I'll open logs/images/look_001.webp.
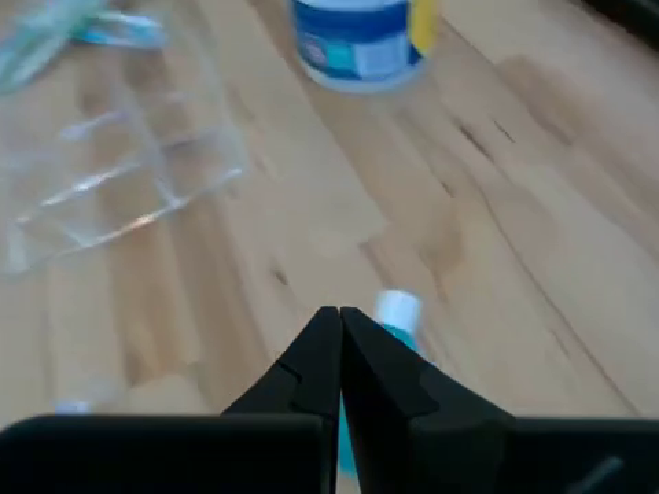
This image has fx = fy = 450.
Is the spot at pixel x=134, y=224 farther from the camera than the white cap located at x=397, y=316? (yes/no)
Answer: Yes
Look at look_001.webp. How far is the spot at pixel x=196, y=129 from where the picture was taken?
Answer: It's about 33.8 centimetres away.
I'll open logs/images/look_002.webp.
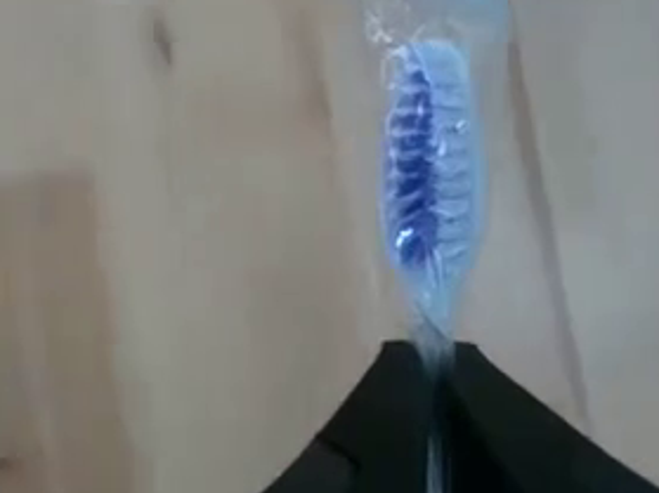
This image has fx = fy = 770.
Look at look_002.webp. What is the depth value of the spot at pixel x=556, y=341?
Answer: 15.8 centimetres.
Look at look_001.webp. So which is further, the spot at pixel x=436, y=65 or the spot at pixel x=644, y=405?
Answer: The spot at pixel x=436, y=65, by depth.
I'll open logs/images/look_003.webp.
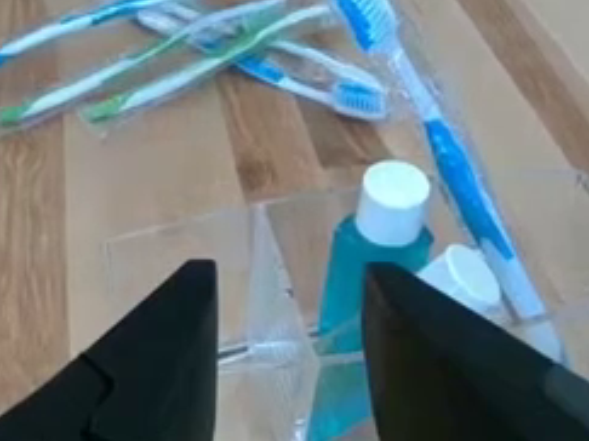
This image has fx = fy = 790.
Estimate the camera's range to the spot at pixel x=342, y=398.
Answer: 27.4 centimetres from the camera.
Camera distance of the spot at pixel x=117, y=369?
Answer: About 7.2 centimetres.
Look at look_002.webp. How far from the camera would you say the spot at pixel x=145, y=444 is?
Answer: 15.4 centimetres, roughly.
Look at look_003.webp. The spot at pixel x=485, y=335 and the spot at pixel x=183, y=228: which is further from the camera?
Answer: The spot at pixel x=183, y=228, it's more distant.
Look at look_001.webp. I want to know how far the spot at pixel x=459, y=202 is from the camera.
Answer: It's 28.1 centimetres away.
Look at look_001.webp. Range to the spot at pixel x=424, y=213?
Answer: The spot at pixel x=424, y=213 sits about 27.9 centimetres away.
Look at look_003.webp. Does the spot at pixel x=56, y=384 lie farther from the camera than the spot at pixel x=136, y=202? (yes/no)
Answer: No
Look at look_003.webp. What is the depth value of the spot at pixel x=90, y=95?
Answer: The camera is 43.1 centimetres from the spot at pixel x=90, y=95.
